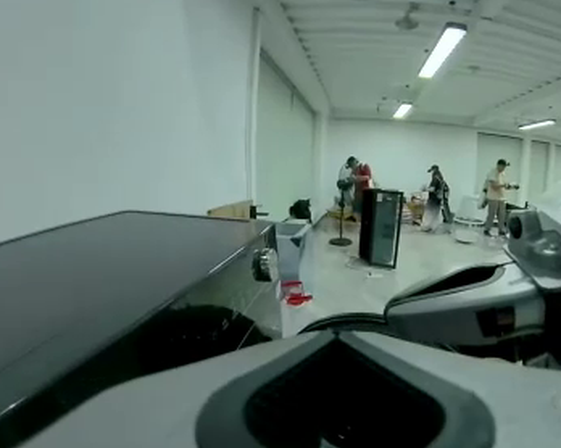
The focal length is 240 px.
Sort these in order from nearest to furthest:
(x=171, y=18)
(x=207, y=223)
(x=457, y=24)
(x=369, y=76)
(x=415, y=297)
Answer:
(x=415, y=297), (x=207, y=223), (x=171, y=18), (x=457, y=24), (x=369, y=76)

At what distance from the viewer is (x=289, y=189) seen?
3.733 m

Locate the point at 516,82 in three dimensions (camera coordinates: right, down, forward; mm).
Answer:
(3430, -2150, 2246)

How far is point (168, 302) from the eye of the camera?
0.232 m

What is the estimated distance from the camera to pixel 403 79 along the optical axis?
3200 millimetres

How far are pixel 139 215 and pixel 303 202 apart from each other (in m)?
3.760

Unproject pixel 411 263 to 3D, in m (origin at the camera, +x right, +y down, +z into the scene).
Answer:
(1.747, 0.555, 2.951)

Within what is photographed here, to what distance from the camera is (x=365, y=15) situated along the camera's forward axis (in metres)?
1.815

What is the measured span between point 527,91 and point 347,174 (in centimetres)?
345.6

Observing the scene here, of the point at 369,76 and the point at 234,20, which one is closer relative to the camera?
the point at 234,20

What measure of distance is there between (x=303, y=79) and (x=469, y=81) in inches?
103.99

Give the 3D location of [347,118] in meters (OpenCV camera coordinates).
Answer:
(1.466, -2.427, 5.114)

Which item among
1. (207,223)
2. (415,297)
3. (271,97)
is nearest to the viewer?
(415,297)

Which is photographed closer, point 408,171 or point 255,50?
point 255,50

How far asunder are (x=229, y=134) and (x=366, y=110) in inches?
173.21

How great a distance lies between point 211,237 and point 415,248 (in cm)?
380.1

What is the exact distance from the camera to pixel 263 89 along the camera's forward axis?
2.466m

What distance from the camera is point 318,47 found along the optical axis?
2658mm

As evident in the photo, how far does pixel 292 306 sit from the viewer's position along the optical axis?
3.461ft

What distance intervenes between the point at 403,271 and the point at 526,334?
9.916 ft

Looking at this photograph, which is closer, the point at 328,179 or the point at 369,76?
the point at 369,76

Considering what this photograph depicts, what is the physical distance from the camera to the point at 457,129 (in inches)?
175.69

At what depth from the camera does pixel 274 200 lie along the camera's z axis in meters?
3.182
